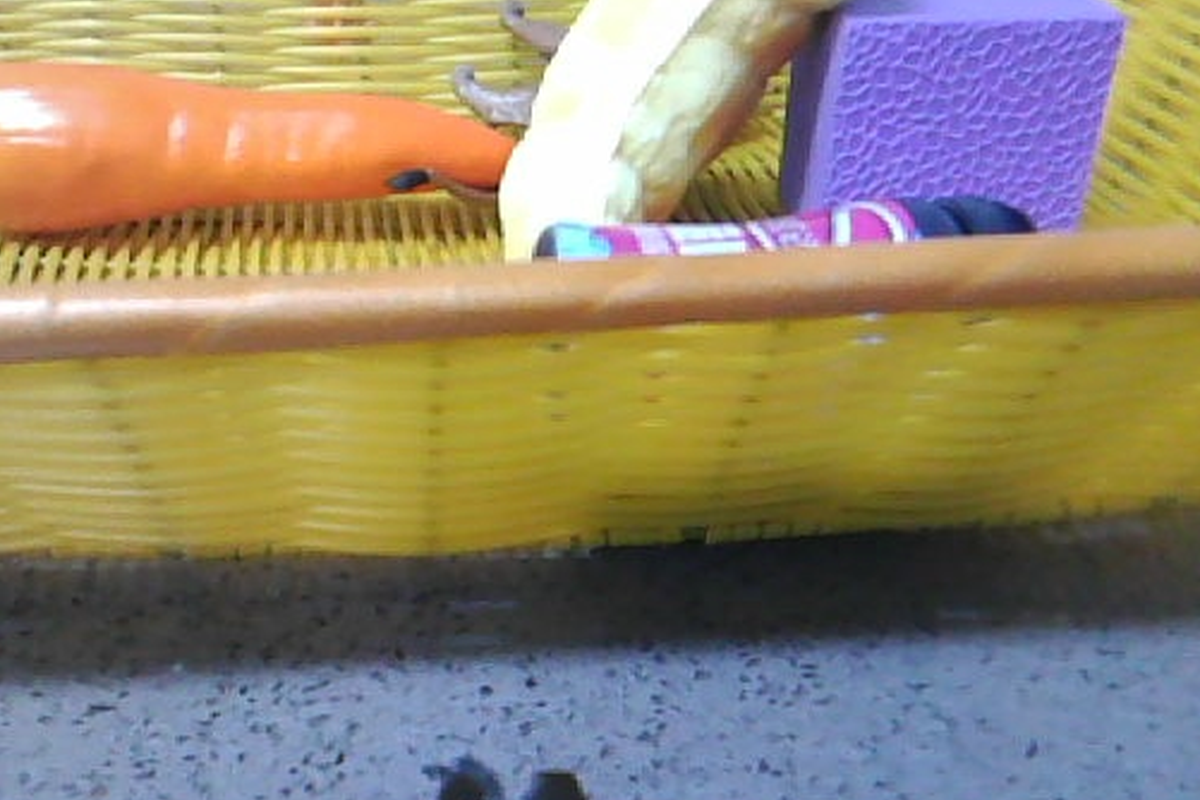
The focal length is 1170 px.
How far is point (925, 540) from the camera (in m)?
0.217
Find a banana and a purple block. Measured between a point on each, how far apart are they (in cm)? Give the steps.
Banana: pixel (650, 97), depth ≈ 27.3 cm
Purple block: pixel (949, 97), depth ≈ 26.5 cm
Gap across the image ≈ 6.6 cm
Depth gap = 27.3 - 26.5 = 0.8 cm
Straight-line distance = √(gap across the image² + depth gap²) = √(6.6² + 0.8²) = 6.6 cm
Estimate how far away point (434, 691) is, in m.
0.186
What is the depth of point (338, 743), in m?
0.177
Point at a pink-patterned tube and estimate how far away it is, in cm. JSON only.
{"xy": [782, 228], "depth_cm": 20.0}
